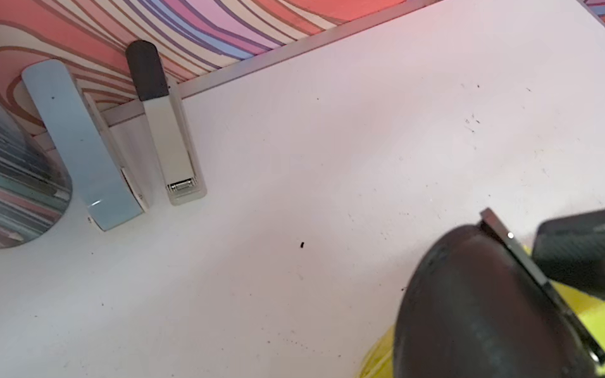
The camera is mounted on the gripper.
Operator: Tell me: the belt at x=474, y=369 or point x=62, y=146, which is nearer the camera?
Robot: belt at x=474, y=369
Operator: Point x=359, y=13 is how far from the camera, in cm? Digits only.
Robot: 59.1
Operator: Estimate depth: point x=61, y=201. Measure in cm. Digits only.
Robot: 44.7
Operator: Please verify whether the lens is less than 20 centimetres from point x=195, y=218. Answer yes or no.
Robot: No.
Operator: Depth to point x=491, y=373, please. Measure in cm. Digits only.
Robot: 6.3
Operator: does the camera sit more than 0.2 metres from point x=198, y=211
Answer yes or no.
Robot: Yes.
